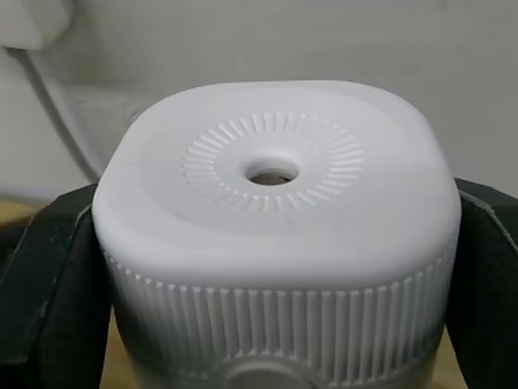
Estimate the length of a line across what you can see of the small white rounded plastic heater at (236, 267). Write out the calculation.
Physical size: about 4.8 cm
Opposite edges: (109, 267), (452, 267)
Apparent size = 452 - 109 = 343 px
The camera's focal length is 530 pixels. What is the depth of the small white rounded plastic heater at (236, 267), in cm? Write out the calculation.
Depth = focal length * physical size / apparent size = 530 * 4.8 / 343 = 7.4 cm
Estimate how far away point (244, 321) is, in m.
0.069
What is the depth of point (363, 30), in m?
0.229
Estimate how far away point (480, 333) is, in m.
0.075
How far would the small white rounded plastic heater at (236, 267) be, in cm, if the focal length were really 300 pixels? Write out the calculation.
Depth = focal length * physical size / apparent size = 300 * 4.8 / 343 = 4.2 cm
